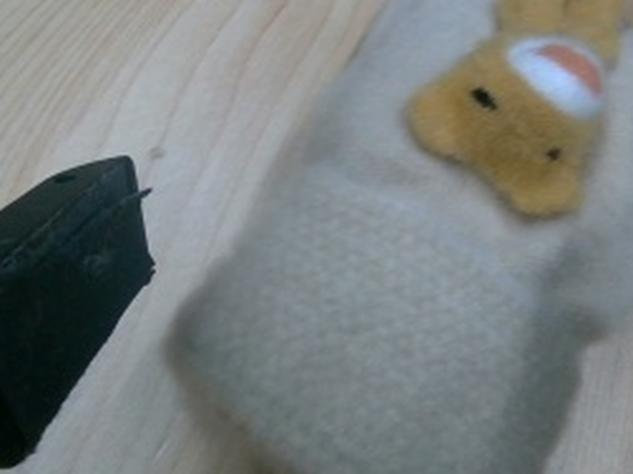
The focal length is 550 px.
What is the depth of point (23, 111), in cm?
15.7
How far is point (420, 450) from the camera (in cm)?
9.2
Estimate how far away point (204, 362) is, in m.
0.10
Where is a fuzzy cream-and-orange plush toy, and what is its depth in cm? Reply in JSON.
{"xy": [506, 116], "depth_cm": 10.9}
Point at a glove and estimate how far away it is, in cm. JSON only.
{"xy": [398, 314], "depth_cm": 9.8}
